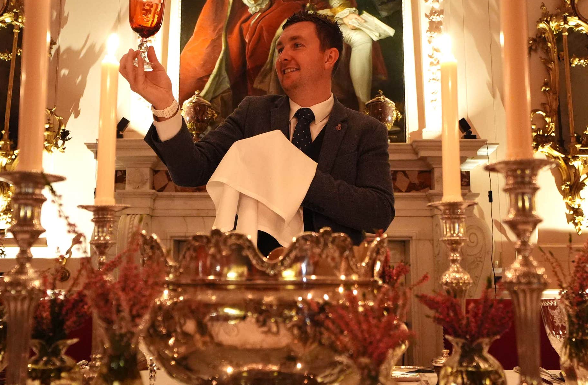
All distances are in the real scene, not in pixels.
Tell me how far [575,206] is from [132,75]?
3511 mm

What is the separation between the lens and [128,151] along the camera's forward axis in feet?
12.8

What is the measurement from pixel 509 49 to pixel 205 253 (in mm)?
447

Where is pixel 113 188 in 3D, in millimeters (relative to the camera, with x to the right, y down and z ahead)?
(-328, -7, 1183)

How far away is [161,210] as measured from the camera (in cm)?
400

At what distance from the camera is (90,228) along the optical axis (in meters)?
4.07

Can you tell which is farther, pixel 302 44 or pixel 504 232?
pixel 504 232

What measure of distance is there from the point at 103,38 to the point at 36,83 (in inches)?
149

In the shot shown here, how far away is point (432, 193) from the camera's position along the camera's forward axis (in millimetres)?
3906

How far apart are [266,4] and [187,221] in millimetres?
1542

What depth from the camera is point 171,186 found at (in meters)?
4.07

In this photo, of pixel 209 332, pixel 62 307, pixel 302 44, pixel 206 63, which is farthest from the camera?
pixel 206 63

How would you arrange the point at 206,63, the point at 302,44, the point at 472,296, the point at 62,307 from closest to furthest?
1. the point at 62,307
2. the point at 302,44
3. the point at 472,296
4. the point at 206,63

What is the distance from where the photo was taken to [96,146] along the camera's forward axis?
4154mm

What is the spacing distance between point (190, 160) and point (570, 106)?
3.30 metres

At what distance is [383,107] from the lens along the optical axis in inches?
162

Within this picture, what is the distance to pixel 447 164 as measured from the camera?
1.18 meters

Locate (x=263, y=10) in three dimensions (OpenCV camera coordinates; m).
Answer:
(-0.21, -1.21, 4.31)

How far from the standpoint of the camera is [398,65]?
4.24 meters

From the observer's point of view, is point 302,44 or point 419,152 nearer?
point 302,44

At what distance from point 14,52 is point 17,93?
0.31 m

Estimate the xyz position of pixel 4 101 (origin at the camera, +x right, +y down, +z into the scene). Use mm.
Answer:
(-1881, -591, 4240)
